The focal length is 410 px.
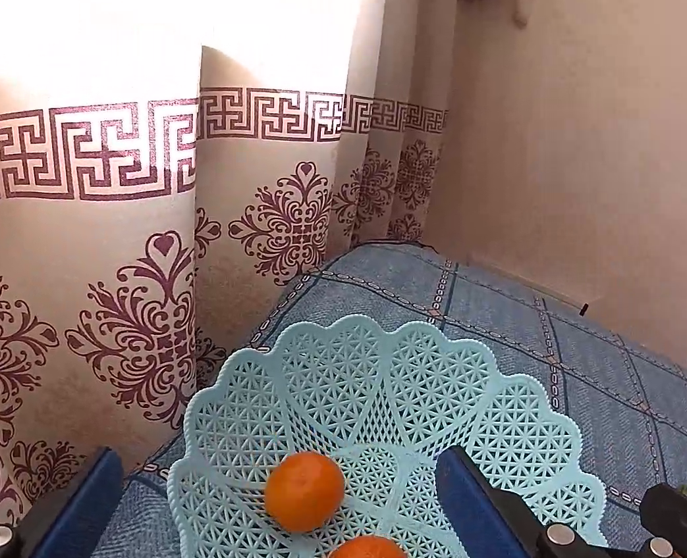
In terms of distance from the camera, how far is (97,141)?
15.7 cm

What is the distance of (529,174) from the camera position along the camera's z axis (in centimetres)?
106.9

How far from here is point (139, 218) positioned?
18.2cm

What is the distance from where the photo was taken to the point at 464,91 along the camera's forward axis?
3.420ft

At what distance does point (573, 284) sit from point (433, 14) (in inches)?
34.60

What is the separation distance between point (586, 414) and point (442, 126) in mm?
638

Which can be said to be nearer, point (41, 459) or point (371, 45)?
point (41, 459)

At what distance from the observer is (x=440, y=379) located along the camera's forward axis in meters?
0.252

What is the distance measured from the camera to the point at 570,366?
0.350 metres

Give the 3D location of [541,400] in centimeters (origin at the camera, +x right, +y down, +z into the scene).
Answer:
(12.4, 6.8, 22.0)

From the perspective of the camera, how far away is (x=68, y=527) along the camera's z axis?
59 millimetres

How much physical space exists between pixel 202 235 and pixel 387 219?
1.203 feet

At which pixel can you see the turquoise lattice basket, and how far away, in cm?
[531,435], 21.6 cm

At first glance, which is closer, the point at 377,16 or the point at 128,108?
the point at 128,108

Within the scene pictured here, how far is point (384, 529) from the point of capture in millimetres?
182

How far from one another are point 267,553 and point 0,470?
0.434 ft

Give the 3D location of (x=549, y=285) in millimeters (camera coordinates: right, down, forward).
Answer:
(650, -2, 1161)

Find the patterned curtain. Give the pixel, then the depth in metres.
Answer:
(18, 317), 0.195 metres

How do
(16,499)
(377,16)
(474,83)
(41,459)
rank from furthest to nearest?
(474,83) → (377,16) → (41,459) → (16,499)
